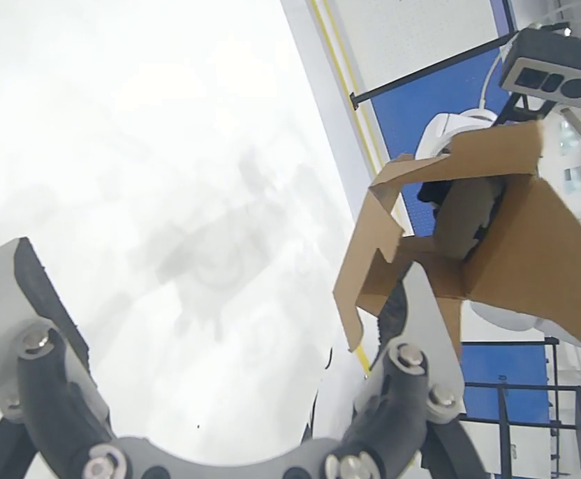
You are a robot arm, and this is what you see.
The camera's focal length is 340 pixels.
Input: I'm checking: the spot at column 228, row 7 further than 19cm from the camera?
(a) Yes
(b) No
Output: (a)
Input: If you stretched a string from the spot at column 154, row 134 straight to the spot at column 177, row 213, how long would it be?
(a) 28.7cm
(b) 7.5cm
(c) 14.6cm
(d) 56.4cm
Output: (b)
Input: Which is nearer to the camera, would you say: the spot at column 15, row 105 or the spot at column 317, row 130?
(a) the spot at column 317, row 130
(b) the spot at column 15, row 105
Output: (b)
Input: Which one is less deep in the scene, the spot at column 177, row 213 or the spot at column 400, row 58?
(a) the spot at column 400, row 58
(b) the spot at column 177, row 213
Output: (b)
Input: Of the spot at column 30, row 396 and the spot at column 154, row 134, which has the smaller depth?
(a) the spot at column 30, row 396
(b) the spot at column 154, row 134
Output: (a)
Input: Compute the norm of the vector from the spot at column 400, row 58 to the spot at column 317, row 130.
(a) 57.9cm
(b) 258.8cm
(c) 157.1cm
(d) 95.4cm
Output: (b)
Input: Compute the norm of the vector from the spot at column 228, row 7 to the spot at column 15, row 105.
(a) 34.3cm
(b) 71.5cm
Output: (a)
